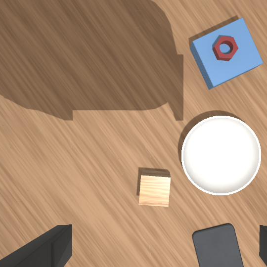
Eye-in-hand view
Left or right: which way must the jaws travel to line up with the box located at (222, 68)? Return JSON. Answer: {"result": "right"}
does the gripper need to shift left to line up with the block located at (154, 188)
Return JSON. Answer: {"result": true}
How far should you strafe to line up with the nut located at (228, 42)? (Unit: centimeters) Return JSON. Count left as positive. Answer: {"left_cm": -9.6}
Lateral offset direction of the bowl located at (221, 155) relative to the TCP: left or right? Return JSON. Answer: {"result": "right"}
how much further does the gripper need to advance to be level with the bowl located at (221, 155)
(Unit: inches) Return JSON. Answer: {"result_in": 12.8}
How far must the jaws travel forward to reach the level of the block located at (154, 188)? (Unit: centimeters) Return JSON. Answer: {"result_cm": 28.1}
